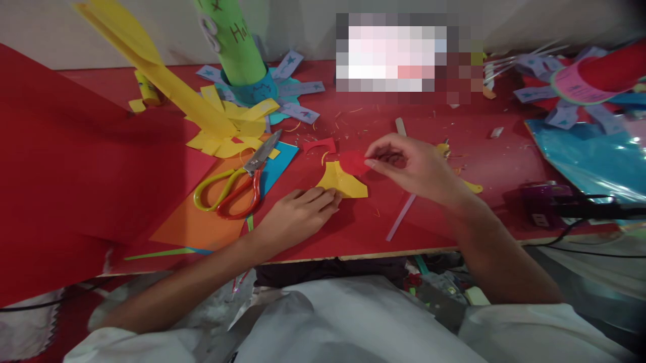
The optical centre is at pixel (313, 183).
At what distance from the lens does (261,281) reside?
40.6 centimetres

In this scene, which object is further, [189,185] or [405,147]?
[189,185]

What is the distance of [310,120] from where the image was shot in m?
0.33

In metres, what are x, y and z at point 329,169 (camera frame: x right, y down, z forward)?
(0.031, -0.035, 0.301)

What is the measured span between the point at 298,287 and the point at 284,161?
1.150 ft

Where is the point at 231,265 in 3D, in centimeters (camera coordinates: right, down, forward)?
(-11.2, 14.8, 21.9)

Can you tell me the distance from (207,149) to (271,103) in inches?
6.89

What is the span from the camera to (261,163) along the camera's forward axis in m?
0.30

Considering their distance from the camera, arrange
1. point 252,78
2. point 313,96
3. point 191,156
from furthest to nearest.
1. point 313,96
2. point 191,156
3. point 252,78

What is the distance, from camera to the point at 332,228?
0.919 ft

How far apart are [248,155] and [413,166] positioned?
279 millimetres

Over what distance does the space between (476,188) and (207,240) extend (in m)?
0.49

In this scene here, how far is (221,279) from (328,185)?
0.797 ft

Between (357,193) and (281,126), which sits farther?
(281,126)

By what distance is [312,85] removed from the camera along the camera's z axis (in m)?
0.35

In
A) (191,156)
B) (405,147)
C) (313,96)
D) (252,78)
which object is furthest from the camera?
(313,96)

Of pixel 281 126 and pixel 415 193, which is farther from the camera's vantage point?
pixel 281 126

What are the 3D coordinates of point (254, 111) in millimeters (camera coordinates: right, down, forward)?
(-119, -193, 322)

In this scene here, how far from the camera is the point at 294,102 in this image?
33.8cm

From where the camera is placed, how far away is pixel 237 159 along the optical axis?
310mm

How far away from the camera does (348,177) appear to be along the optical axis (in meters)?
0.30

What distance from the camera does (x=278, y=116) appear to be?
0.33 meters

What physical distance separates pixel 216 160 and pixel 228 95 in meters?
0.20
